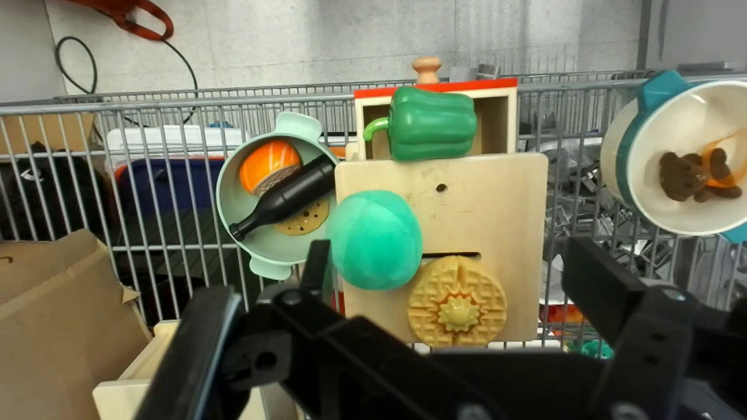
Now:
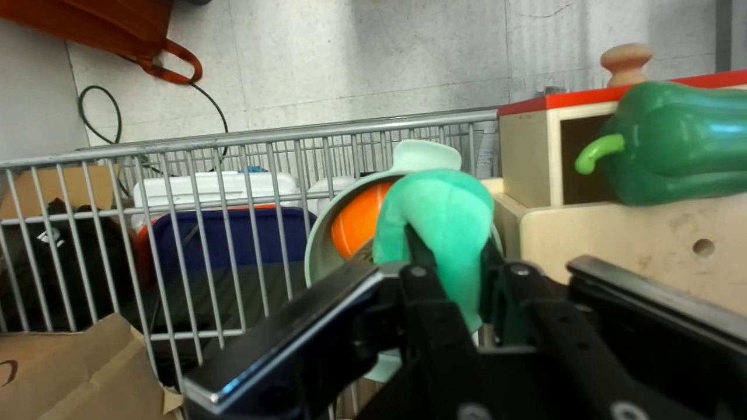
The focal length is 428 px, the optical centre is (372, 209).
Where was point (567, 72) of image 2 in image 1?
[508, 50]
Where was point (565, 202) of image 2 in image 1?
[367, 157]
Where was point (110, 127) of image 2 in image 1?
[86, 77]
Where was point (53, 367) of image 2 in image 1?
[39, 258]
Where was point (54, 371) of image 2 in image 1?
[40, 261]
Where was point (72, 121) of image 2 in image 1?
[49, 69]
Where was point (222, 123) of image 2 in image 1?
[191, 79]
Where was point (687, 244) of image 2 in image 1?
[432, 187]
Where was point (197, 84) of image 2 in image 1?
[168, 41]
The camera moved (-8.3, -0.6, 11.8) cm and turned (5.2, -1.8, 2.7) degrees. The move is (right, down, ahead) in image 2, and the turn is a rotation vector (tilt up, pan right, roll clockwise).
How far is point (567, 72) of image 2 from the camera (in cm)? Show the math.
Same point in image 1: (508, 50)
Lens distortion: small
Corrected for the turn = (508, 50) rotated by (-5.2, 1.8, -2.7) degrees = (512, 85)
Shift in x = 512 − 567 = -55 px
Pixels from centre = 512 − 372 = 140 px
Depth = (focal length × move right − pixels from centre × move ahead) ÷ shift = (428 × (-8.3) − 140 × 11.8) ÷ (-55) = (-3552.4 − 1652) ÷ (-55) = -5204.4 ÷ (-55) = 94.6 cm
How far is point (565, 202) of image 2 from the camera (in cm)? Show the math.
Same point in image 1: (367, 157)
Lens distortion: small
Corrected for the turn = (367, 157) rotated by (-5.2, 1.8, -2.7) degrees = (379, 196)
Shift in x = 379 − 565 = -186 px
Pixels from centre = 379 − 372 = 7 px
Depth = (focal length × move right − pixels from centre × move ahead) ÷ shift = (428 × (-8.3) − 7 × 11.8) ÷ (-186) = (-3552.4 − 82.6) ÷ (-186) = -3635 ÷ (-186) = 19.5 cm
